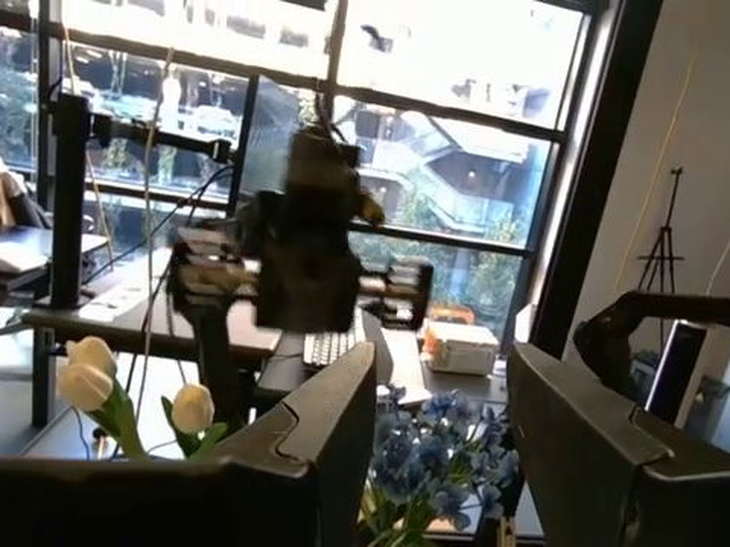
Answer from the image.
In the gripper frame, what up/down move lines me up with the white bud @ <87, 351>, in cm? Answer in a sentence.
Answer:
In gripper coordinates, the vertical correction needed to align with the white bud @ <87, 351> is 15.4 cm down.
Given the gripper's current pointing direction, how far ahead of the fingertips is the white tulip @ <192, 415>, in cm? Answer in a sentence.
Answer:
Along the tool axis, the white tulip @ <192, 415> sits beyond the tool tip by 23.8 cm.
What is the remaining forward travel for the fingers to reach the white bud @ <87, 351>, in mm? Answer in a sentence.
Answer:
Moving straight along its axis, the tool tip reaches the level of the white bud @ <87, 351> after 289 mm.
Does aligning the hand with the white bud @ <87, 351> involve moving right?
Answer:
No.
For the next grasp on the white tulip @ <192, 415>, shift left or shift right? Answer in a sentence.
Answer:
Aligning the TCP with the white tulip @ <192, 415> requires a shift to the left.
